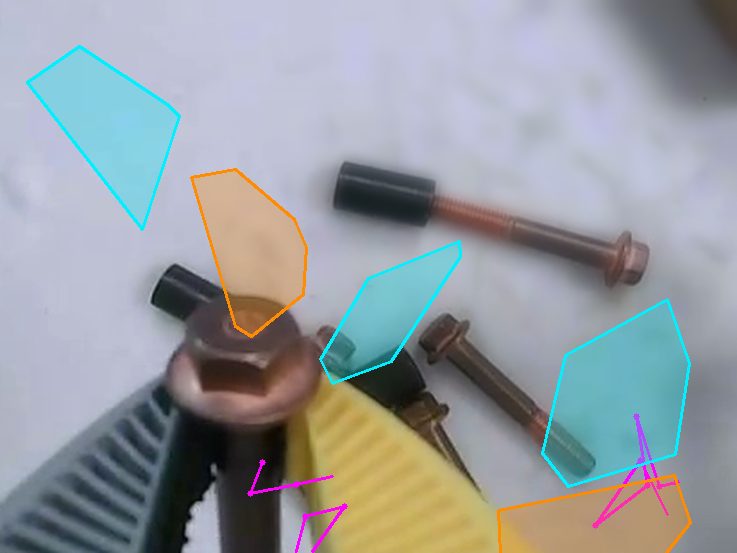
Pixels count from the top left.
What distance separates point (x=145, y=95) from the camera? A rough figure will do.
313 mm
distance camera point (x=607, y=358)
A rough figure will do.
296 mm
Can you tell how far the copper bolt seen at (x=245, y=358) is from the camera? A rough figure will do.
106 mm
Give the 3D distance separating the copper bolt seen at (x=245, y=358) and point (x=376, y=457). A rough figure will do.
21 mm
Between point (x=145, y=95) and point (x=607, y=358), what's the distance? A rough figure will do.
200 mm
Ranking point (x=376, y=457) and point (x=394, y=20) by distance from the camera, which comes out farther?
Point (x=394, y=20)
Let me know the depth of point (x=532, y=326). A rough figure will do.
298 mm
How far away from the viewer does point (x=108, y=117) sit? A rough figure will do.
314 mm
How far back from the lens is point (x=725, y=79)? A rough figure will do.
300 mm
